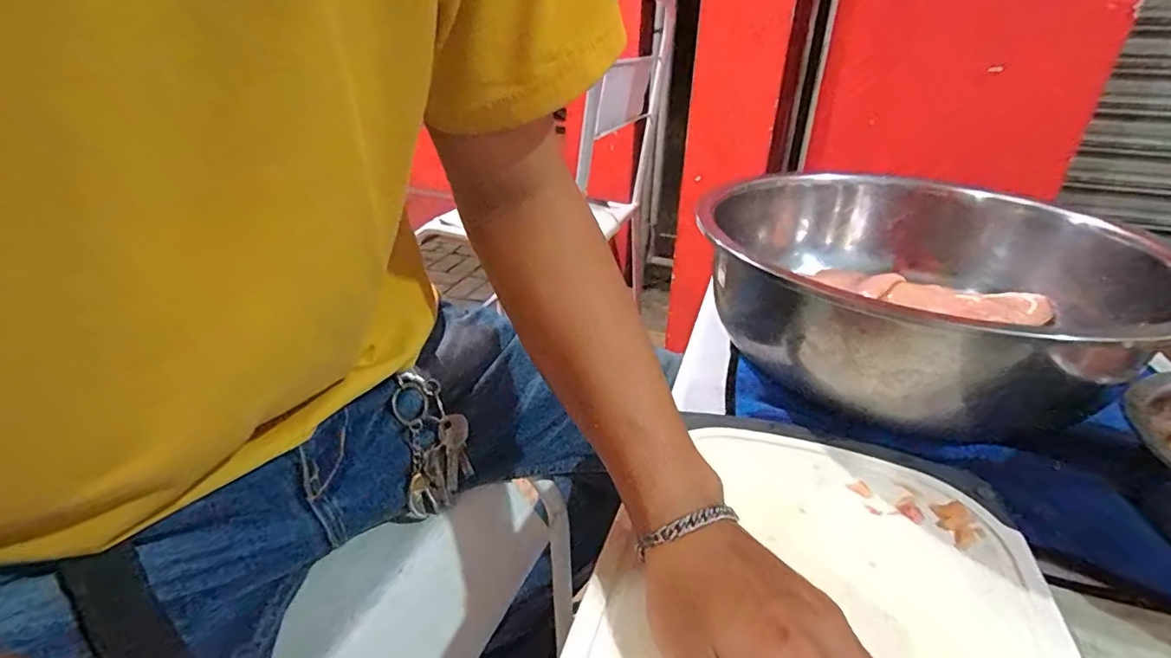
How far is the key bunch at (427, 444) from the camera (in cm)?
40.0
